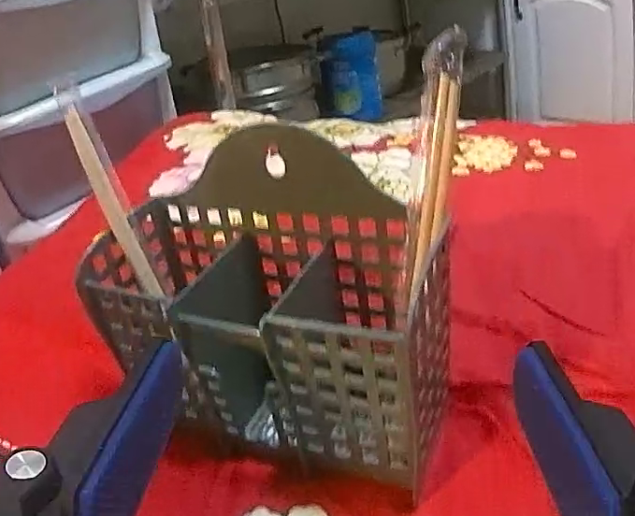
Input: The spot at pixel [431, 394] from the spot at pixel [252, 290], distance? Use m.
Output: 0.111 m
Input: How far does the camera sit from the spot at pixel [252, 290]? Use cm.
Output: 30.9 cm
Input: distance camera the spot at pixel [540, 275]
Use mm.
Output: 382 mm
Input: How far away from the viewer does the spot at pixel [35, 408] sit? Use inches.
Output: 13.9 in
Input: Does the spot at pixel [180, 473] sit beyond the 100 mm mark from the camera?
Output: yes
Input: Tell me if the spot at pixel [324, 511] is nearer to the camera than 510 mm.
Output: yes
